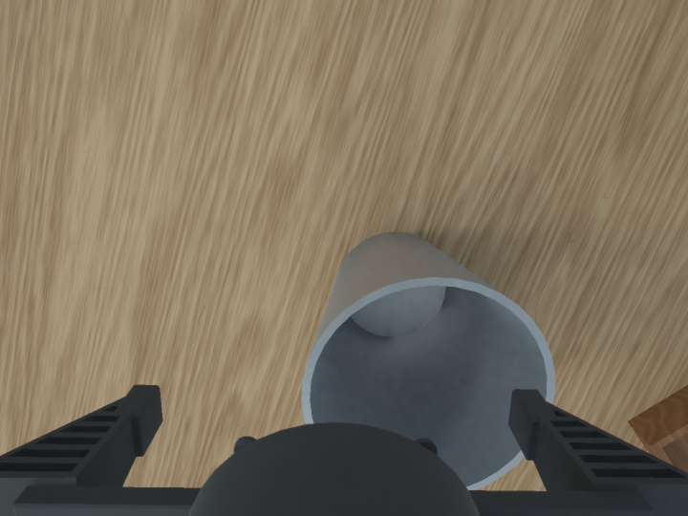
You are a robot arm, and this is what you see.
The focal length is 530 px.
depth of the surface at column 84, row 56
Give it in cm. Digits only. 26.1
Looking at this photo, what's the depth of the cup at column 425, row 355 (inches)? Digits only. 11.1
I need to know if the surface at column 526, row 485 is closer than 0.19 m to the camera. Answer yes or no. No.
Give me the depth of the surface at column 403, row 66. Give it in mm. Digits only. 265
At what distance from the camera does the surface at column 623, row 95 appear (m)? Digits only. 0.272
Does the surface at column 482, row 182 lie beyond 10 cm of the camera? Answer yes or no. Yes.
